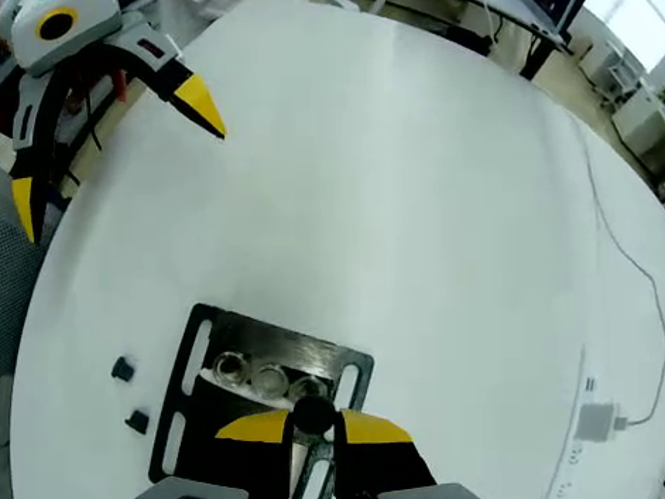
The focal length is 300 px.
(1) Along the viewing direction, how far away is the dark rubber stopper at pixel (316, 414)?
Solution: roughly 11 cm
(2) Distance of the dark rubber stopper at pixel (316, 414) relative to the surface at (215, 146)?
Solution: roughly 24 cm
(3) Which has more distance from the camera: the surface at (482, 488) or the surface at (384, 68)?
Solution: the surface at (384, 68)
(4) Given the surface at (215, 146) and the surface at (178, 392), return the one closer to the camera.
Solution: the surface at (178, 392)
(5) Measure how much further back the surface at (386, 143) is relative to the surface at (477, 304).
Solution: roughly 4 cm
